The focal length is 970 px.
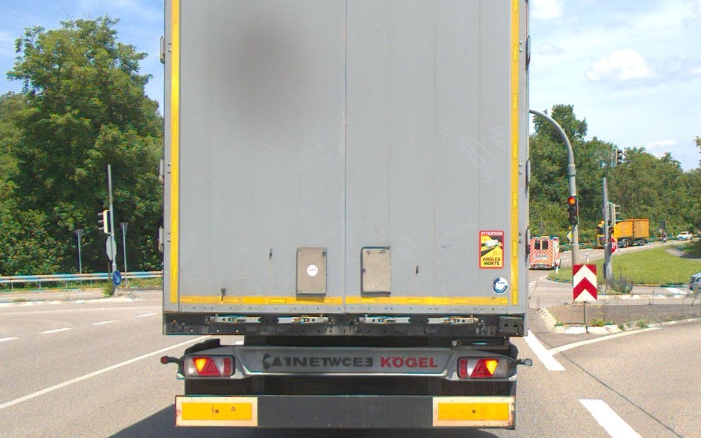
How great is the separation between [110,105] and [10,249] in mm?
9509

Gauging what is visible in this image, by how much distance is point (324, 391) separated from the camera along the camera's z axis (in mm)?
7838

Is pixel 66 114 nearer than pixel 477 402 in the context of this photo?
No

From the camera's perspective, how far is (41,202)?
194ft

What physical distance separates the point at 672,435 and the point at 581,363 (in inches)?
241

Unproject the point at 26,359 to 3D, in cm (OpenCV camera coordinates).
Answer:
(-511, 214, 1585)

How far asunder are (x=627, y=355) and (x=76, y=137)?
150 feet

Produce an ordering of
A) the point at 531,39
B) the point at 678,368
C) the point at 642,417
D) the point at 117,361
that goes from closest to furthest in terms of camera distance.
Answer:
the point at 531,39 → the point at 642,417 → the point at 678,368 → the point at 117,361

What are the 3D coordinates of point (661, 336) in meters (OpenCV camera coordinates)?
(6.06, 2.18, 18.48)

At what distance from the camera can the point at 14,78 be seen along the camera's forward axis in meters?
56.4

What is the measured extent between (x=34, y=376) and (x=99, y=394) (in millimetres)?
2576

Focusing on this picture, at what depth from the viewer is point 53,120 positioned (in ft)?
178

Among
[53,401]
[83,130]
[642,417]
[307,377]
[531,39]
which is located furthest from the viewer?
[83,130]

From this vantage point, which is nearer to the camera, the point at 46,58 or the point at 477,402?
the point at 477,402

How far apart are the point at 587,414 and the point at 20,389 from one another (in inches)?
270

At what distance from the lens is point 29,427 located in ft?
30.3

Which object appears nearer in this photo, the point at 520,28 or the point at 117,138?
the point at 520,28

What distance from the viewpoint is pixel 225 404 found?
684cm

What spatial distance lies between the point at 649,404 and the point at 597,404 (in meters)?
0.59

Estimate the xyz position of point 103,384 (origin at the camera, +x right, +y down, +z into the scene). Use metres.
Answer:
(-3.09, 1.99, 12.49)

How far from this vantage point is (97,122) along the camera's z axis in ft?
209

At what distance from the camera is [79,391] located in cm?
1184

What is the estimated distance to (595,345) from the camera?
17165 millimetres
